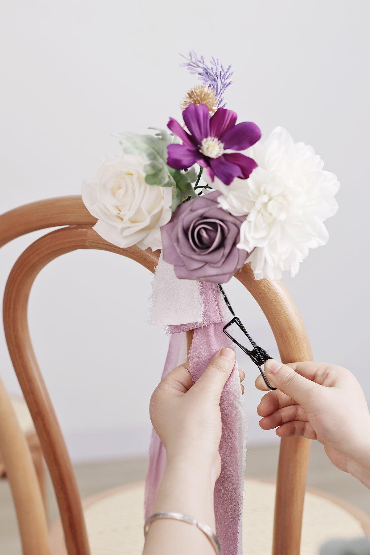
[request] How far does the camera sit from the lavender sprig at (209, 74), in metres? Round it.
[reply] The camera is 0.72 metres from the lavender sprig at (209, 74).
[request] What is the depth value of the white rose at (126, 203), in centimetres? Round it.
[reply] 69 centimetres or so.
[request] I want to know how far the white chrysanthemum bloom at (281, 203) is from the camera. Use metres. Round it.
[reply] 0.68 metres from the camera.
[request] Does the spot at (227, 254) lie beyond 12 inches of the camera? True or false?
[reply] true
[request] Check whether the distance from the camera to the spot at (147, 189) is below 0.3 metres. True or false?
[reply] false
